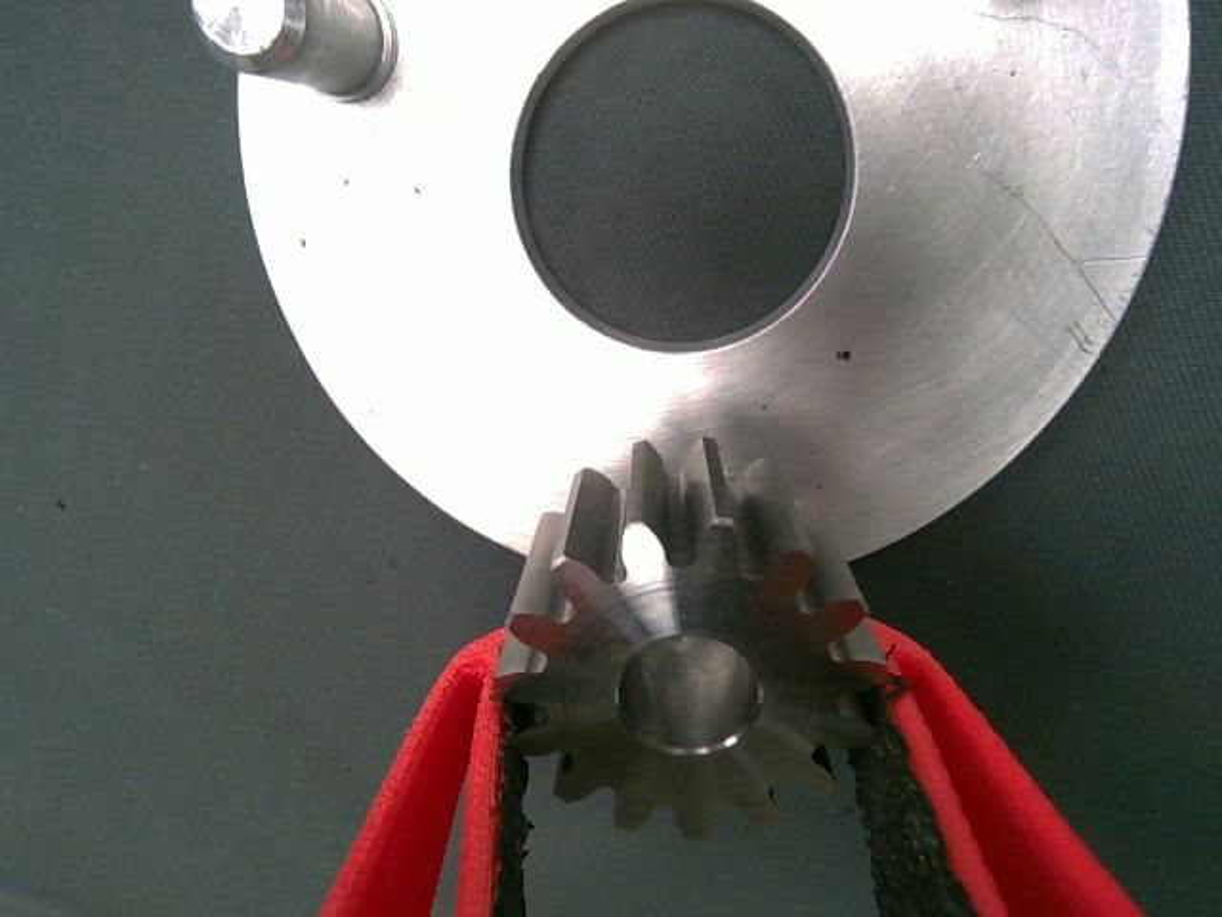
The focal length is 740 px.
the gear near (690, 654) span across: 4.1 cm.
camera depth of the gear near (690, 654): 8.1 cm.
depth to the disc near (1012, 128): 10.1 cm.
